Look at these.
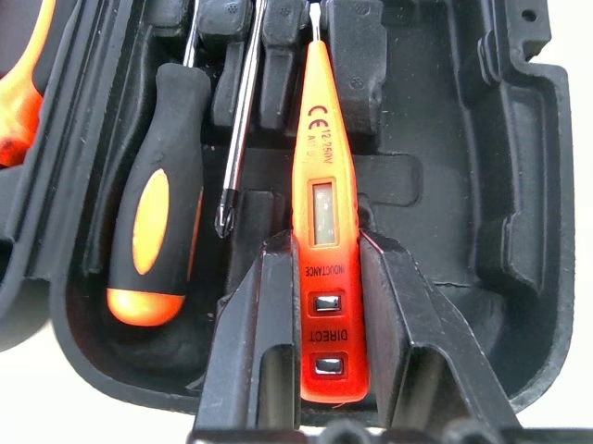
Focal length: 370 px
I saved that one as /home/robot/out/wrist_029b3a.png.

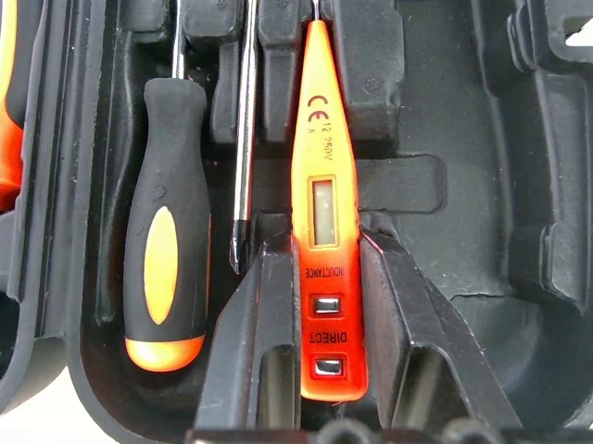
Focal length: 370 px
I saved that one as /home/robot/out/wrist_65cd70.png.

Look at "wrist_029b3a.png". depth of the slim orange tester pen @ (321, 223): 0.094m
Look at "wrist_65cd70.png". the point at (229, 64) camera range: 0.106m
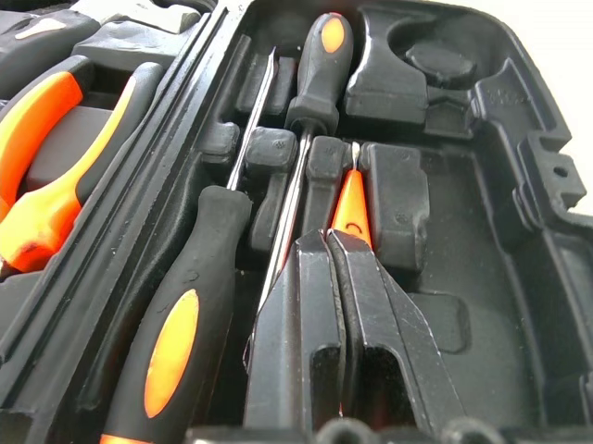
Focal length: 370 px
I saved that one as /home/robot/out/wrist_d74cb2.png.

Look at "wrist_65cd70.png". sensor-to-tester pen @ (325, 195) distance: 0.094m
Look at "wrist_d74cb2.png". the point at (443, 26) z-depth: 0.191m
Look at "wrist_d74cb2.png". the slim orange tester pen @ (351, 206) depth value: 0.119m
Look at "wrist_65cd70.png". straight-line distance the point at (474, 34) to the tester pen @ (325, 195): 0.079m
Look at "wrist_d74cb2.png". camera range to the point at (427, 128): 0.154m
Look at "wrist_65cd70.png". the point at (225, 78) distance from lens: 0.106m
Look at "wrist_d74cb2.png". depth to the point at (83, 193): 0.117m
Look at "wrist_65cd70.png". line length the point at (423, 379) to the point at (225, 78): 0.092m
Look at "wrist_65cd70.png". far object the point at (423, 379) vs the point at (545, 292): the point at (545, 292)
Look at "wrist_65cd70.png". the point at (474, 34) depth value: 0.118m
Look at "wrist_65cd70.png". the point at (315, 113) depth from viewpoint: 0.099m
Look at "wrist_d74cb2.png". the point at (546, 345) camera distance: 0.104m
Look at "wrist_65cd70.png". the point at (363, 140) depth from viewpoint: 0.104m
